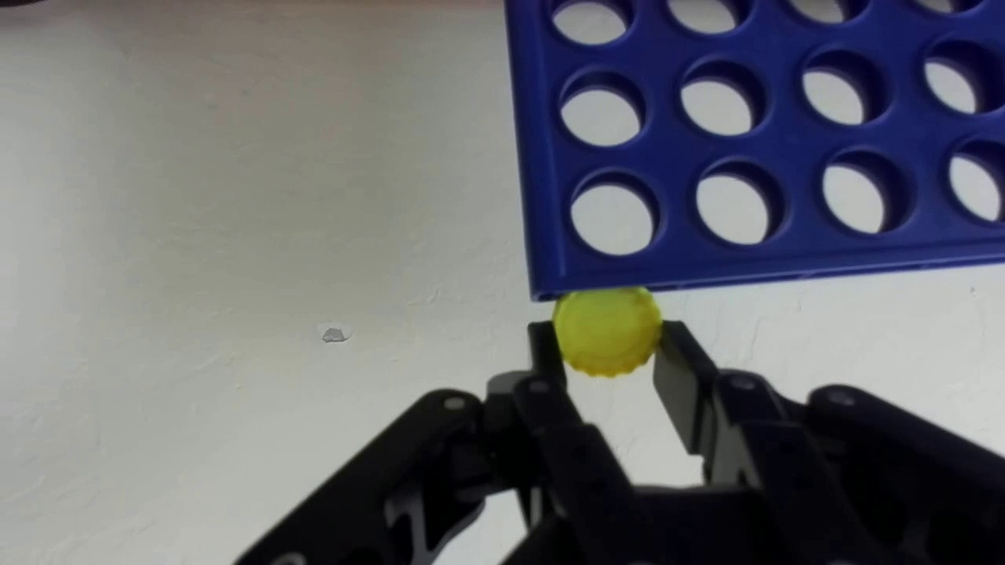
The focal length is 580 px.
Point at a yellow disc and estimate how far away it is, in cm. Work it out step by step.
Location: (608, 320)
Opposite edges: (558, 337), (660, 329)
Apparent size = √((660 - 558)² + (337 - 329)²) = 102 px
True size ≈ 2.9 cm
Distance = focal length × true size / apparent size = 580 × 2.9 / 102 = 16.5 cm
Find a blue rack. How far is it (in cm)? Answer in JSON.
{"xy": [874, 48], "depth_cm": 16.6}
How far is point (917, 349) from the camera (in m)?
0.418
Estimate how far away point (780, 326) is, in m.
0.403
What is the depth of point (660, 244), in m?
0.148
